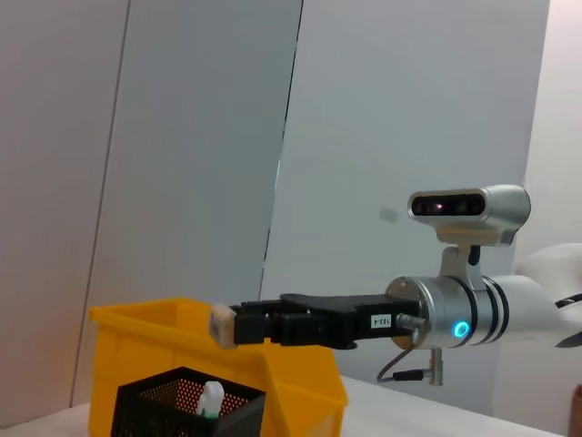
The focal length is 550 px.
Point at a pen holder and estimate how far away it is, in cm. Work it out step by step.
Location: (156, 405)
Endpoints: (115, 401), (264, 401)
Size in pixels = 264 - 115 = 149 px
Real size ≈ 9.5 cm
Distance from the camera = focal length * real size / size in pixels = 550 * 9.5 / 149 = 35.1 cm
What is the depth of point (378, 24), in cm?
93.1
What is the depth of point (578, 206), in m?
2.396
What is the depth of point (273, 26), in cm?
87.9
